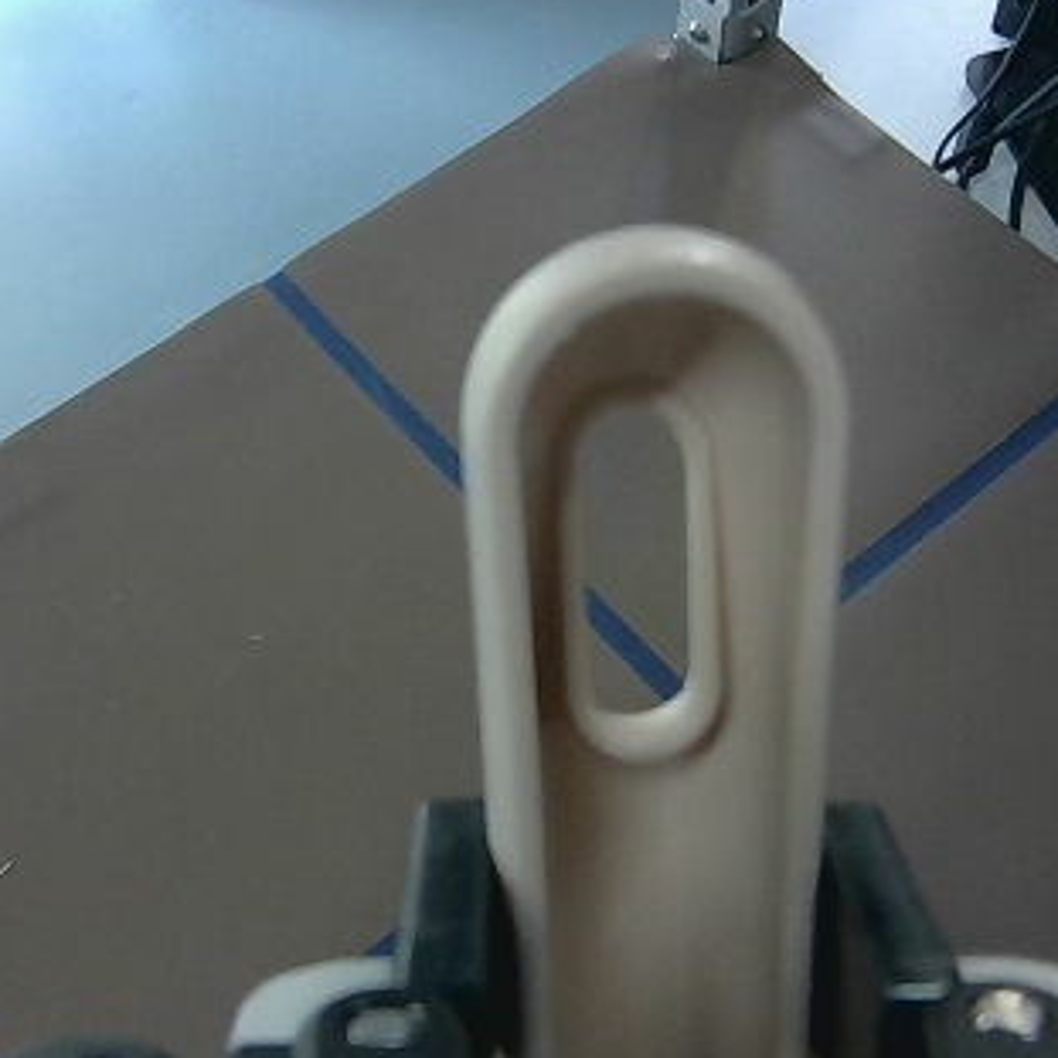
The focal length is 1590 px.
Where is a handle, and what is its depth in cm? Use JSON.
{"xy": [654, 835], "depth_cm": 14.6}
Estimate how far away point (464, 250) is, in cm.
62.2
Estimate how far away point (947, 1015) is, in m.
0.112
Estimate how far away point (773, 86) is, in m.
0.662
